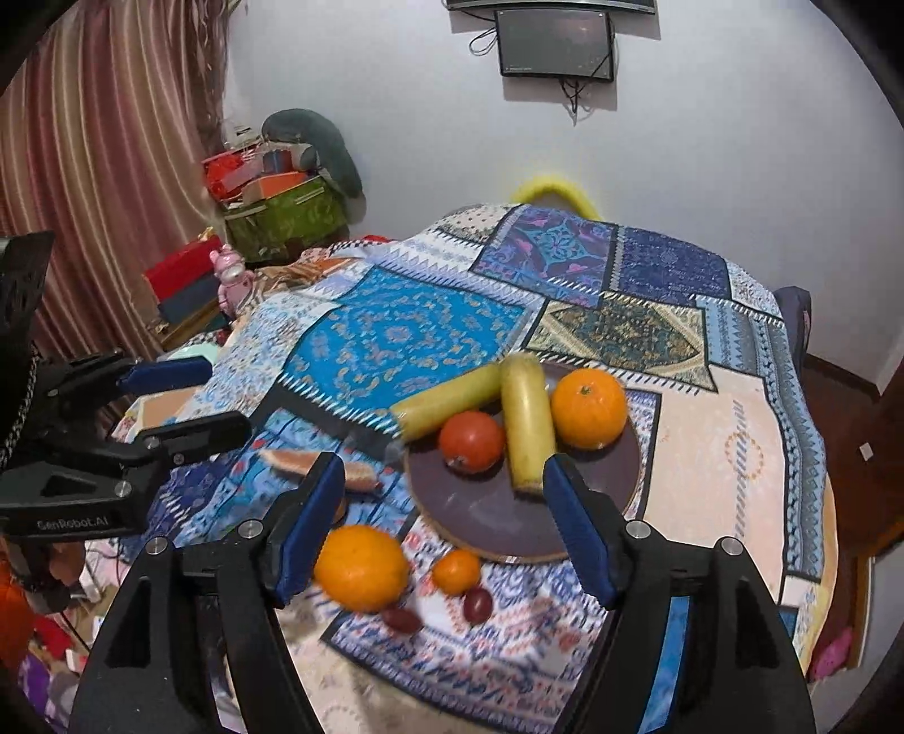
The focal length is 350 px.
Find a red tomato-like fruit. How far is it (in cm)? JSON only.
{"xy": [472, 439], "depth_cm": 25.7}
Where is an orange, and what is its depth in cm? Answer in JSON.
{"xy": [362, 564], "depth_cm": 19.0}
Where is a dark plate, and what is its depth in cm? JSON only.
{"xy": [478, 513], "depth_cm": 25.3}
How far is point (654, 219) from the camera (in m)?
1.056
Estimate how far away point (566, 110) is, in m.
0.928
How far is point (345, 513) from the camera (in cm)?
26.4
